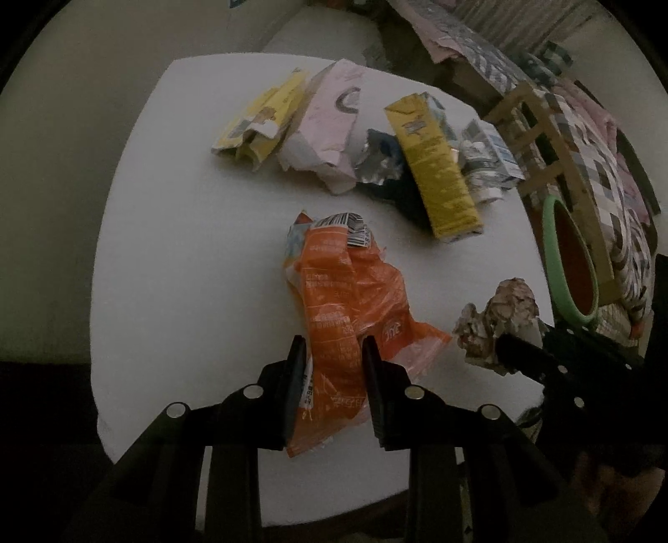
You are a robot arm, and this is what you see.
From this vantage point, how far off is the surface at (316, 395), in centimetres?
Roughly 10.3 cm.
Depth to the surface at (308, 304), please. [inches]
Roughly 3.8 in.
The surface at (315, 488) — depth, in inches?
Roughly 5.7 in.
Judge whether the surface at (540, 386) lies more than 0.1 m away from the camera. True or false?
True.
